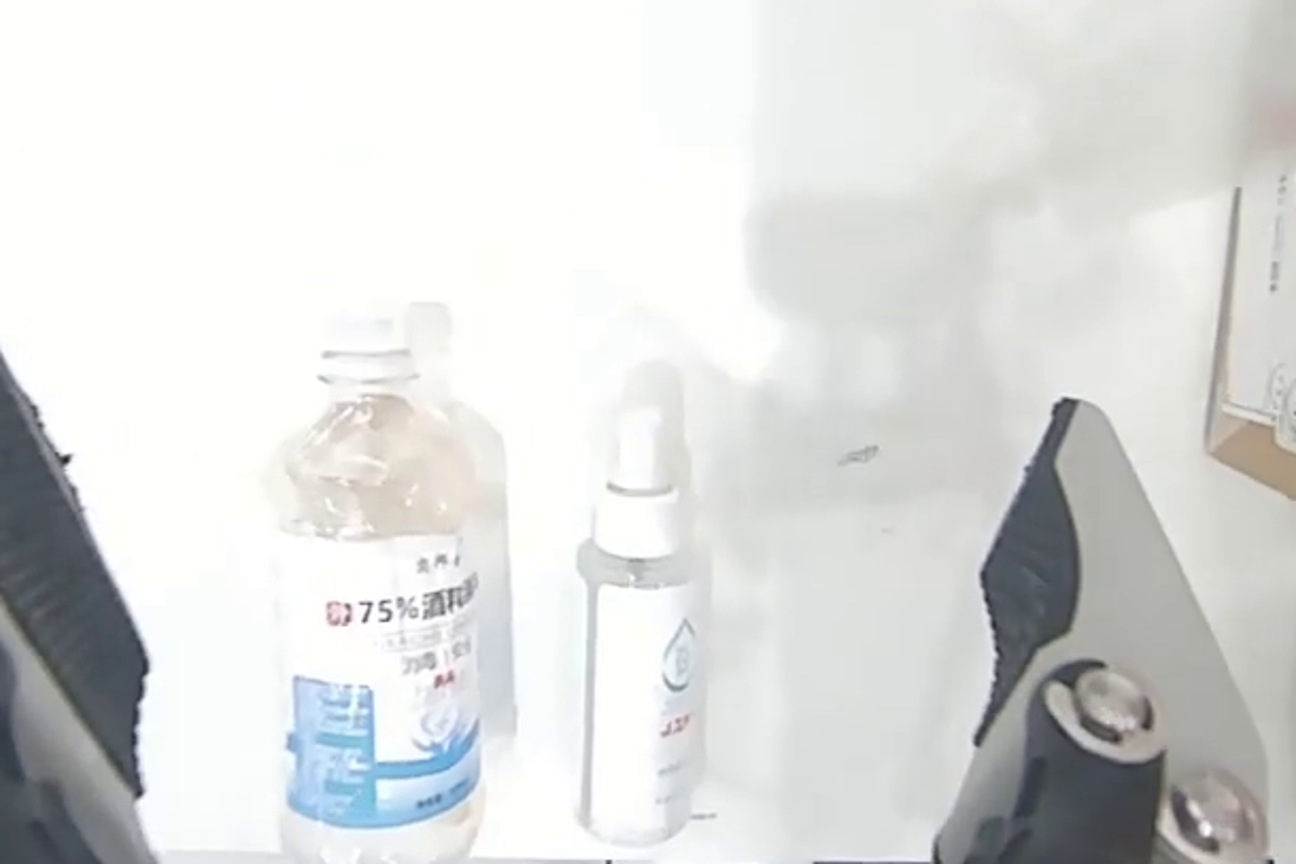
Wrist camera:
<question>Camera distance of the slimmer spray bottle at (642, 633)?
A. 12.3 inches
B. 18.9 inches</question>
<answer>A. 12.3 inches</answer>
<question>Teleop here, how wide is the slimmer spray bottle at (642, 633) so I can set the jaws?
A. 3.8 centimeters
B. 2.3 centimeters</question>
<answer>A. 3.8 centimeters</answer>
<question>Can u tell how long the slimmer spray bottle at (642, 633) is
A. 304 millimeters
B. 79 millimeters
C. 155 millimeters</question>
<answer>C. 155 millimeters</answer>
